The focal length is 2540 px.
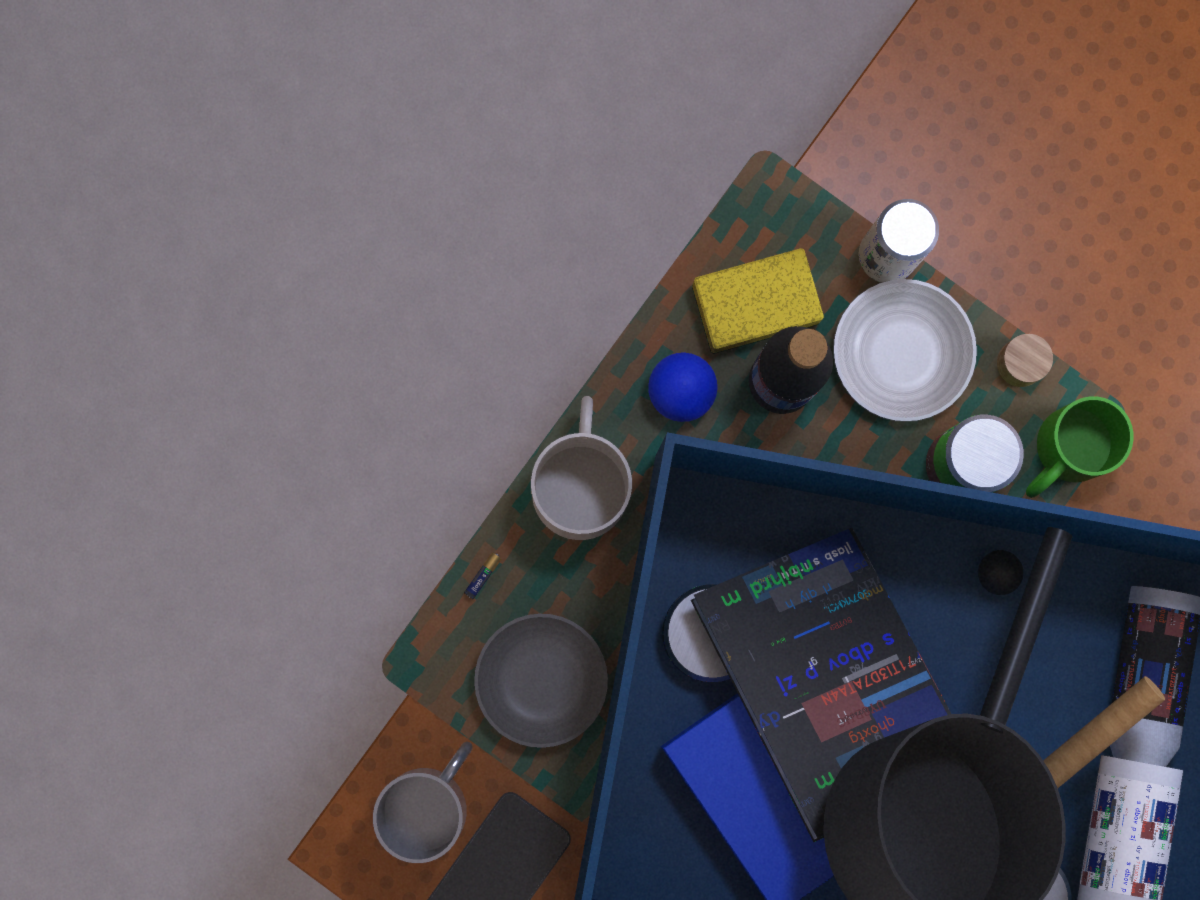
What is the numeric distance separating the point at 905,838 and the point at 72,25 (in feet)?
5.473

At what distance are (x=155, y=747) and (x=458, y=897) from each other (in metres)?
0.989

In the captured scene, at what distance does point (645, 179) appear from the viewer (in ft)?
10.428

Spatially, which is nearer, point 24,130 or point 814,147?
point 814,147

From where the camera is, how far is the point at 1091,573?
7.385ft

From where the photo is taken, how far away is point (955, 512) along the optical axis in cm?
218.5

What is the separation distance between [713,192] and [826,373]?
1097mm

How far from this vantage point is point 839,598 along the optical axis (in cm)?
217.9

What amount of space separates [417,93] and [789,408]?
44.24 inches

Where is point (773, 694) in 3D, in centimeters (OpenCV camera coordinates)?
(14.6, 20.6, 213.7)

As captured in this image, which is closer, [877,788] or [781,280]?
[877,788]

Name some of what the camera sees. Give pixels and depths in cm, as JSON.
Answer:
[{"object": "can", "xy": [898, 240], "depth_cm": 214.1}]

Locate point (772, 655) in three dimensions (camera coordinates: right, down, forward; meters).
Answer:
(0.146, 0.174, 2.149)

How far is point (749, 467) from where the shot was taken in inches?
83.58

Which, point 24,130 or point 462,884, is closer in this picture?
point 462,884

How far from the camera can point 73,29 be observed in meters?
3.180

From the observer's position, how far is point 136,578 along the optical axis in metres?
3.122

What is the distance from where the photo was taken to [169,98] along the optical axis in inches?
125.01
